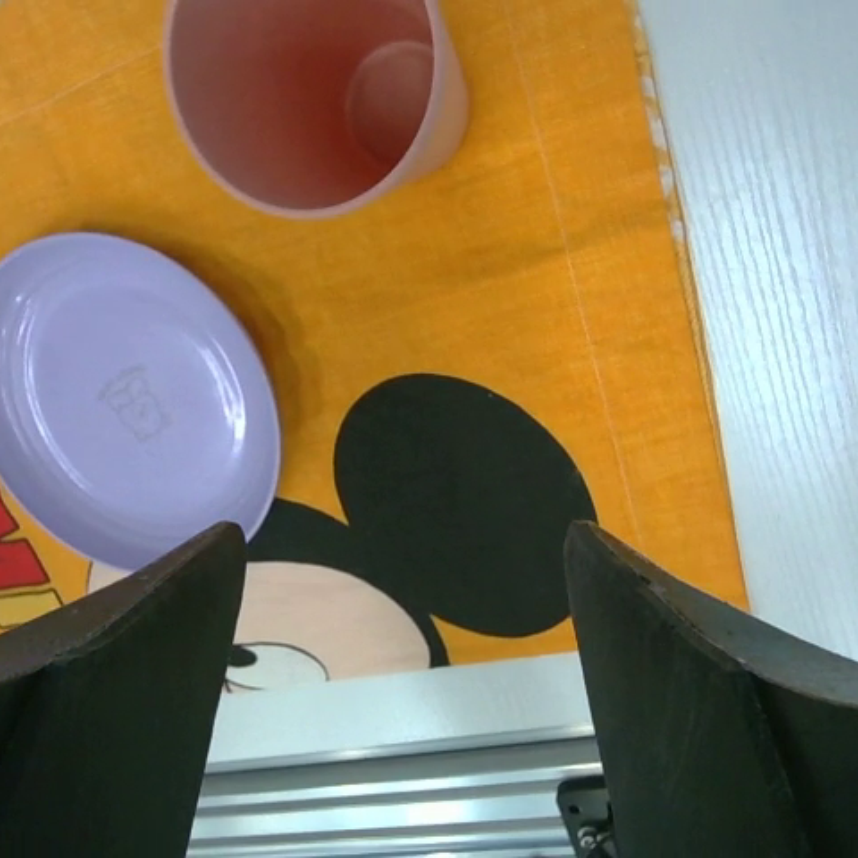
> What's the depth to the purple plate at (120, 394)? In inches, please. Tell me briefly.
About 15.9 inches from the camera.
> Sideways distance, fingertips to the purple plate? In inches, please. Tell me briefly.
For the purple plate: 6.6 inches left.
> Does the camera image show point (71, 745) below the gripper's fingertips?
Yes.
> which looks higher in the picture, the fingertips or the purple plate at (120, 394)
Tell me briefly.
In the picture, the purple plate at (120, 394) appears higher than the fingertips.
